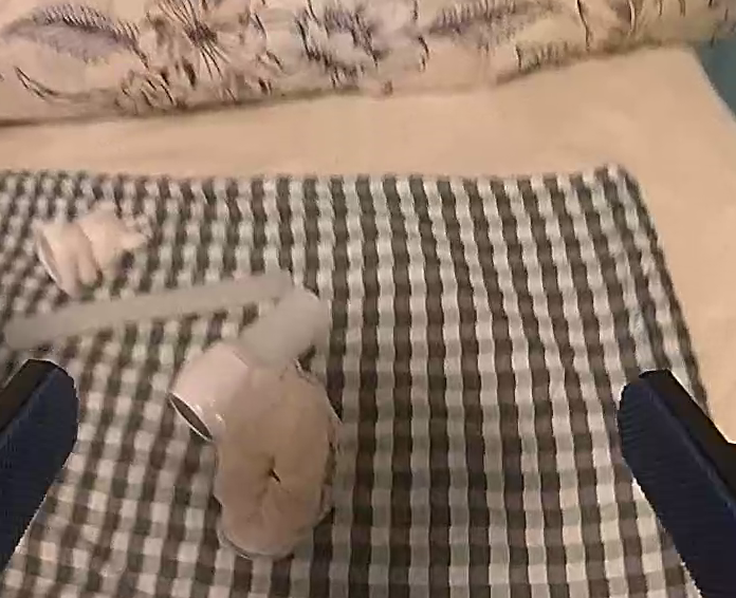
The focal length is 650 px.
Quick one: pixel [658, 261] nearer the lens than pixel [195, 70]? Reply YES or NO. YES
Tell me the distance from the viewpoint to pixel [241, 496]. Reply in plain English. In this image, the depth of pixel [241, 496] is roughly 305 millimetres.
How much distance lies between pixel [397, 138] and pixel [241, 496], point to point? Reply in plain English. Between pixel [397, 138] and pixel [241, 496], the distance is 307 millimetres.
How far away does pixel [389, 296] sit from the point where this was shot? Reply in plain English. In camera coordinates, pixel [389, 296] has a depth of 394 millimetres.
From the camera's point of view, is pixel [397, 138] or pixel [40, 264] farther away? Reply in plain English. Comparing pixel [40, 264] with pixel [397, 138], the object at greater depth is pixel [397, 138].
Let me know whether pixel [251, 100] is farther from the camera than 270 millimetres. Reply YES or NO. YES
